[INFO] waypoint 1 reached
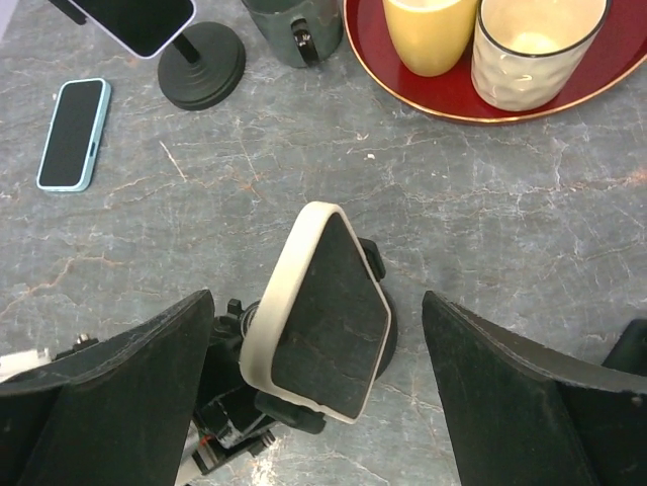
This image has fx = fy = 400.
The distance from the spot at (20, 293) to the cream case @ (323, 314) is 19.0 in.
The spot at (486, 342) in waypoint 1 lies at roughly 3.6 in from the camera.
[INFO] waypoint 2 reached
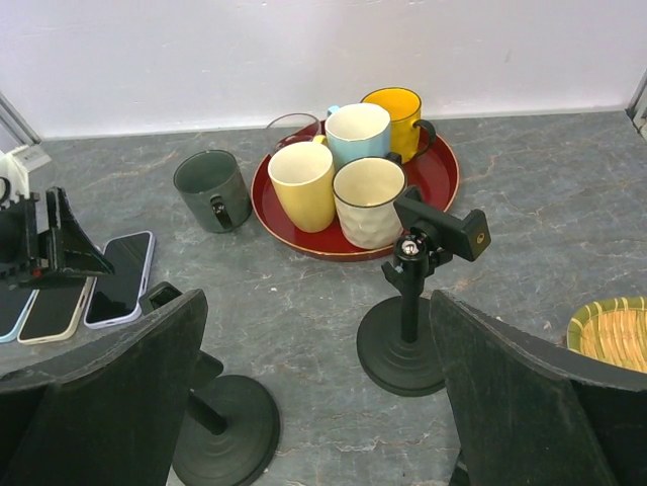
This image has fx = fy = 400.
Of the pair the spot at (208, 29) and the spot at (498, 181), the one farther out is the spot at (208, 29).
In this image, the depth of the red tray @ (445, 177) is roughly 22.6 in.
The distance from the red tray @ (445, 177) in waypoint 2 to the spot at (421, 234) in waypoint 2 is 12.0 in.
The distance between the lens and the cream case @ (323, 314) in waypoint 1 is 6.4 in.
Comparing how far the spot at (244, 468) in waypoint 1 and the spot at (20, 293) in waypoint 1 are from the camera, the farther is the spot at (20, 293) in waypoint 1.
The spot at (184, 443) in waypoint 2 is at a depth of 15.2 in.
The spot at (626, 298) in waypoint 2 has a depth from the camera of 15.2 in.
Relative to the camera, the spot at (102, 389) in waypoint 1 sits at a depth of 2.9 in.
